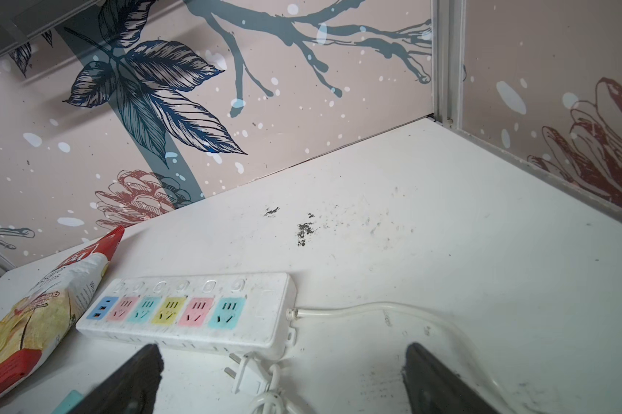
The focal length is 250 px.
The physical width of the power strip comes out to nine centimetres.
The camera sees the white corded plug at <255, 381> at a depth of twenty centimetres.
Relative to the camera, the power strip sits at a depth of twenty-seven centimetres.
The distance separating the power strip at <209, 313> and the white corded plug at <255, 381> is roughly nine centimetres.
